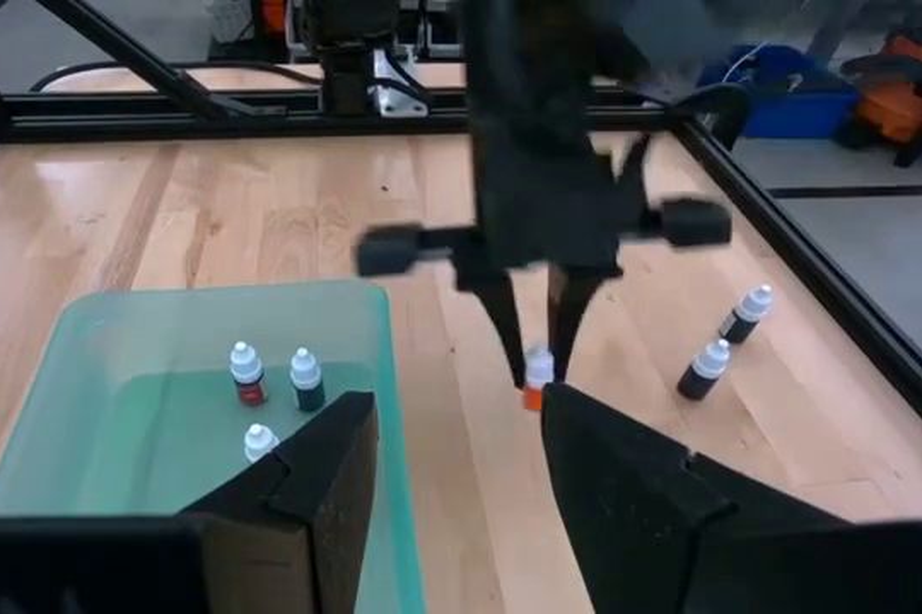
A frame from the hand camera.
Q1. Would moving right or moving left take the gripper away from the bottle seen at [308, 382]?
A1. right

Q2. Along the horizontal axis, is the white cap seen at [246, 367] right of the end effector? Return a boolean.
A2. false

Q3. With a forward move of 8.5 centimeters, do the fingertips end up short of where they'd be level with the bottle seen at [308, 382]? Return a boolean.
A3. true

